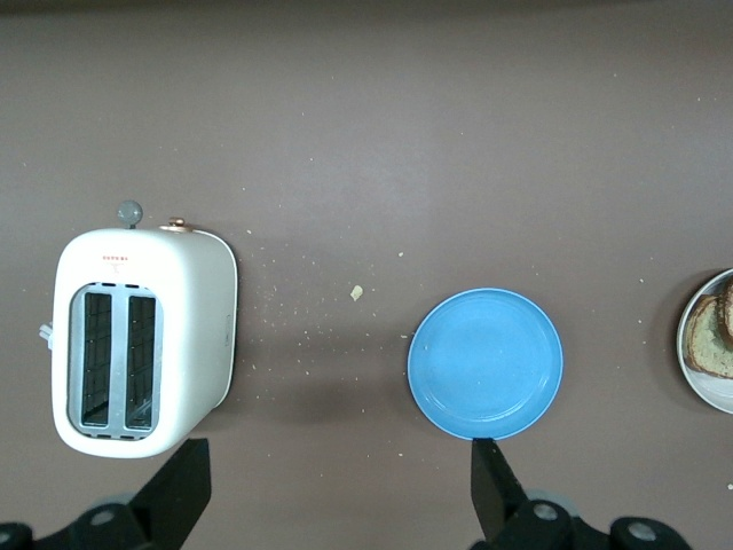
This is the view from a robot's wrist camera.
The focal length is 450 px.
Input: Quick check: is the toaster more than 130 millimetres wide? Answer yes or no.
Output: yes
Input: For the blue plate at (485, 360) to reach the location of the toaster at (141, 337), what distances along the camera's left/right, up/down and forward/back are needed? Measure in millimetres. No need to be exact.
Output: left by 372, then up by 49, then back by 147
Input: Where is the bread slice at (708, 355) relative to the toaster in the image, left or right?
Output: right
